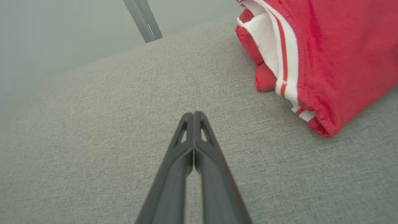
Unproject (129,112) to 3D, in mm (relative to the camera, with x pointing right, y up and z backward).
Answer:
(-91, -1, -248)

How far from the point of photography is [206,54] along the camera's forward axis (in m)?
0.29

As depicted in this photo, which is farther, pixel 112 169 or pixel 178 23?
pixel 178 23

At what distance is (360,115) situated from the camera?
6.65 inches

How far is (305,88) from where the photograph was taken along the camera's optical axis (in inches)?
6.35

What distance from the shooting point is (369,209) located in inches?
5.10

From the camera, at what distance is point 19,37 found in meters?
0.66

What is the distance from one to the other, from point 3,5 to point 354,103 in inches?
38.60

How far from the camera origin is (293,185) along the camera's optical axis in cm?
14.9

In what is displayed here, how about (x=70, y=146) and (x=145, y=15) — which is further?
(x=145, y=15)

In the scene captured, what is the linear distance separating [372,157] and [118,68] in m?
0.36

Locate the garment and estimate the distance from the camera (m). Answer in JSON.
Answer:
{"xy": [343, 40], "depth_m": 0.158}

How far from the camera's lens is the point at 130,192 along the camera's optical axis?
0.583 feet

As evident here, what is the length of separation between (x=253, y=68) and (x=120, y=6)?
24.16 inches

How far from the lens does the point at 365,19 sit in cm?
16.1

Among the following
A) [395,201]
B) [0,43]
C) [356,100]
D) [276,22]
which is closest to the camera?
[395,201]

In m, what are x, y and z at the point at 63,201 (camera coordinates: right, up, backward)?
(-0.139, -0.092, -0.190)

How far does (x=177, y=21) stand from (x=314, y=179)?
2.277 ft
